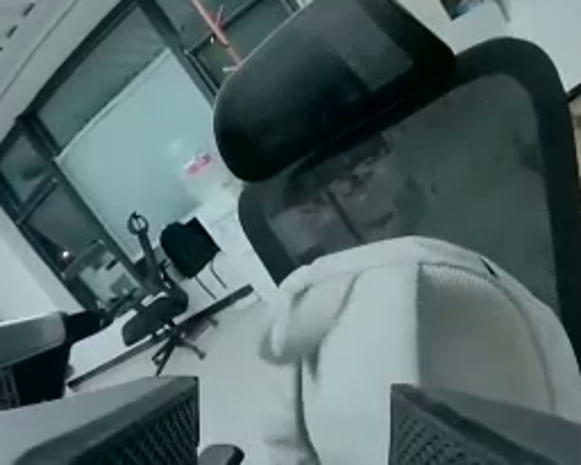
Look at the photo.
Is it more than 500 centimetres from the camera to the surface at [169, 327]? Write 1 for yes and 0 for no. 0
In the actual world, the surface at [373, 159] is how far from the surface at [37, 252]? 363.8 centimetres.
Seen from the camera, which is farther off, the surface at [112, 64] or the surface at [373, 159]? The surface at [112, 64].
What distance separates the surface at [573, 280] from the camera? 33.2 centimetres.
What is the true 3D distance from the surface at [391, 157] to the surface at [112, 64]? 273.9 centimetres.
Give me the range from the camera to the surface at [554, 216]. 32.6 centimetres.
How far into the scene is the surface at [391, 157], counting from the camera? 42.2 centimetres.
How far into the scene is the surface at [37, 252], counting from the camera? 295.2 centimetres.
